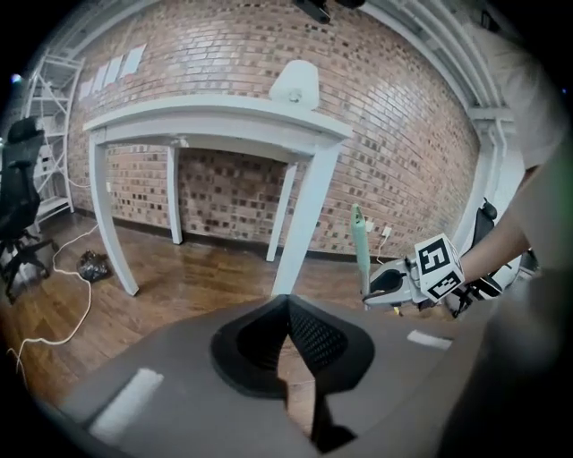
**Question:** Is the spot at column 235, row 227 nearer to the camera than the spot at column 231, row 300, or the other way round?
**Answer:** the spot at column 231, row 300

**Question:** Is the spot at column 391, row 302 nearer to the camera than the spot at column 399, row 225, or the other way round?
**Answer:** the spot at column 391, row 302

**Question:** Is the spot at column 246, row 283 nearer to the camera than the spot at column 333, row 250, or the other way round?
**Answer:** the spot at column 246, row 283

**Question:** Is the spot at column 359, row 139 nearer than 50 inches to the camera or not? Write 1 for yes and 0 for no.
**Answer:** 1

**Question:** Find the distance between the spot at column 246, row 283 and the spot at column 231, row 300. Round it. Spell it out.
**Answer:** six inches

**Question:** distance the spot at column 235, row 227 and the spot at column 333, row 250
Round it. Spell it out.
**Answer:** thirty-three inches

